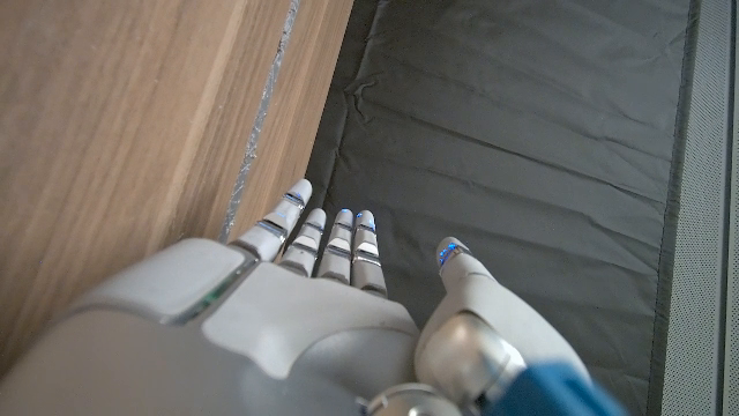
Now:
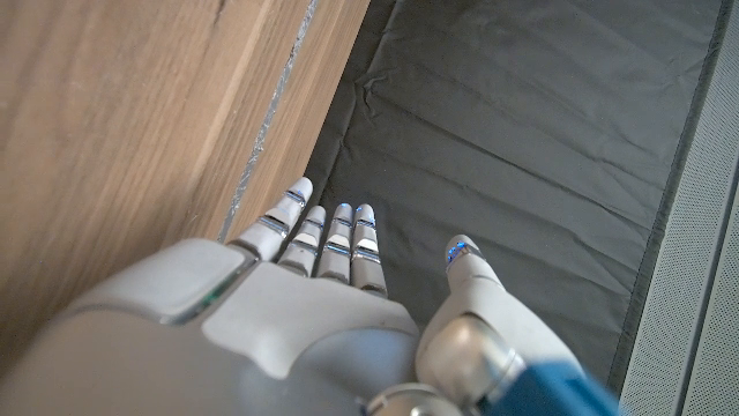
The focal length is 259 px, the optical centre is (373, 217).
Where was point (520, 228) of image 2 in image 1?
[532, 218]
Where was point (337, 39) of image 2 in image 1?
[323, 44]
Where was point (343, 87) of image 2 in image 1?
[333, 96]
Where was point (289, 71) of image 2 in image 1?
[277, 68]
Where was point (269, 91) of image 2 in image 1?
[258, 89]
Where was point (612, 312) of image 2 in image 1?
[642, 295]
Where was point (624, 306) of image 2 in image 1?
[652, 287]
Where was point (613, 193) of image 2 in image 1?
[621, 170]
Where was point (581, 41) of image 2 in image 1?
[564, 25]
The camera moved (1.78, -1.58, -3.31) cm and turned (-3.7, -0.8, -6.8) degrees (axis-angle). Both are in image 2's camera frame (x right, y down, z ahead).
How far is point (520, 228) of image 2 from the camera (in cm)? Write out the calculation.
In image 1: (532, 218)
Lens distortion: small
With the camera's turn undone = (532, 218) rotated by (3.7, 0.8, 6.8) degrees = (537, 220)
Disparity in x = 537 - 520 = 17 px
Pixels from centre = 537 - 373 = 164 px
Depth = (focal length · move right - pixels from centre · move ahead) / disparity = (259 · 1.78 - 164 · (-3.31)) / 17 = (461.02 - (-542.84)) / 17 = 1003.86 / 17 = 59.1 cm
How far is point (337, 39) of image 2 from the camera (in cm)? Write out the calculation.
In image 1: (323, 44)
Lens distortion: small, but non-square pixels can throw off triangulation
Depth by eye ≈ 42.5 cm
